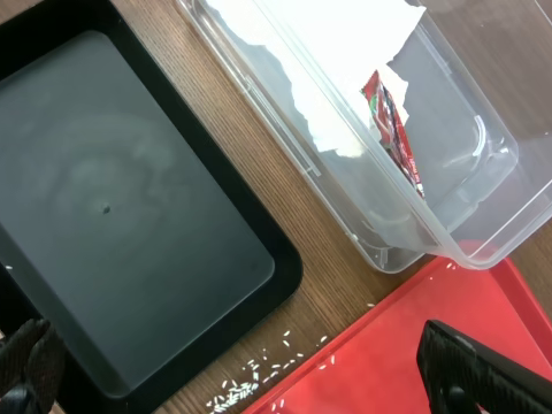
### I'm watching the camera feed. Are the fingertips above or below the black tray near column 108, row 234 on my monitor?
In the photo, the fingertips are below the black tray near column 108, row 234.

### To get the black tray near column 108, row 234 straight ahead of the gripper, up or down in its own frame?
Shift down.

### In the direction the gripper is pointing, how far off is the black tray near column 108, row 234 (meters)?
0.18 m in the pointing direction.

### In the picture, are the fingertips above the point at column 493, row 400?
Yes.

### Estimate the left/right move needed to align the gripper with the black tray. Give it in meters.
Something like 0.10 m to the left.

